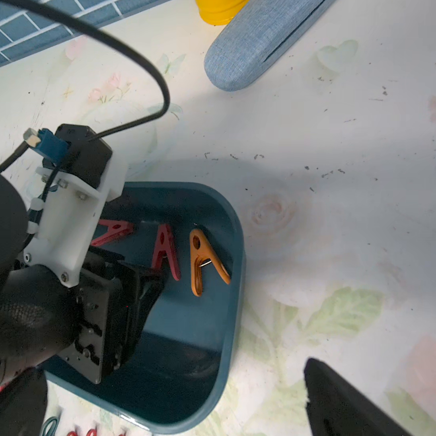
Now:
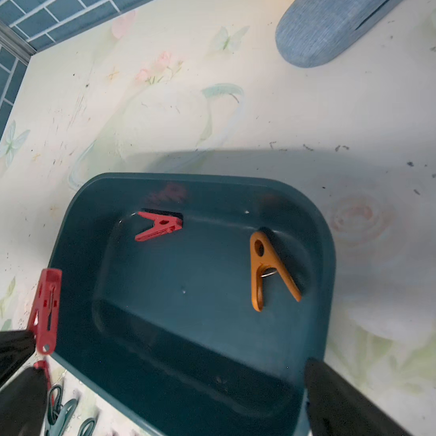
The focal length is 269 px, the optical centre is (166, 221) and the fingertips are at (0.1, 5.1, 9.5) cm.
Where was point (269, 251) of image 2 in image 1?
[204, 244]
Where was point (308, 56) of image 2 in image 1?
[229, 82]
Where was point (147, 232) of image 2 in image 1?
[102, 237]
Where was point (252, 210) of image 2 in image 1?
[189, 210]
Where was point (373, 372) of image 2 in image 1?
[285, 335]
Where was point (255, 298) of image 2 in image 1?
[195, 285]
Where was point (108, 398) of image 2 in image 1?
[74, 391]
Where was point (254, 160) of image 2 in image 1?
[192, 169]
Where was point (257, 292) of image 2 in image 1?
[196, 280]
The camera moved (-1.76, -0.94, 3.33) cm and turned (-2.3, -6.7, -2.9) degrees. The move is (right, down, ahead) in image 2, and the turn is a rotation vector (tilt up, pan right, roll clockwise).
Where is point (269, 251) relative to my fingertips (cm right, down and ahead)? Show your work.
In image 1: (204, 244)
Lens distortion: small
Corrected for the turn = (204, 244) rotated by (2.3, 6.7, 2.9) degrees = (236, 236)
Parallax in x = 236 - 269 = -33 px
Pixels from centre = 236 - 166 = 70 px
Depth = (focal length × move right - pixels from centre × move ahead) / parallax = (269 × (-1.76) - 70 × 3.33) / (-33) = (-473.44 - 233.1) / (-33) = -706.54 / (-33) = 21.4 cm
Right of the camera ≈ 8.1 cm
Down from the camera ≈ 2.2 cm
From the fingertips = (right, down, depth) - fingertips = (8.1, 2.2, 21.4) - (0.1, 5.1, 9.5) = (8.0, -2.9, 11.9) cm
Is that point where the fingertips would close? no
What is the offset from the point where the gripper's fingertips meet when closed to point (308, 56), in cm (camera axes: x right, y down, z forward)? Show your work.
In image 1: (229, 82)
Lens distortion: small
Corrected for the turn = (229, 82) rotated by (2.3, 6.7, 2.9) degrees = (273, 67)
Parallax in x = 273 - 308 = -35 px
Pixels from centre = 273 - 166 = 107 px
Depth = (focal length × move right - pixels from centre × move ahead) / parallax = (269 × (-1.76) - 107 × 3.33) / (-35) = (-473.44 - 356.31) / (-35) = -829.75 / (-35) = 23.7 cm
Right of the camera ≈ 12.4 cm
Down from the camera ≈ -13.6 cm
From the fingertips = (right, down, depth) - fingertips = (12.4, -13.6, 23.7) - (0.1, 5.1, 9.5) = (12.3, -18.7, 14.2) cm
Is that point where the fingertips would close? no
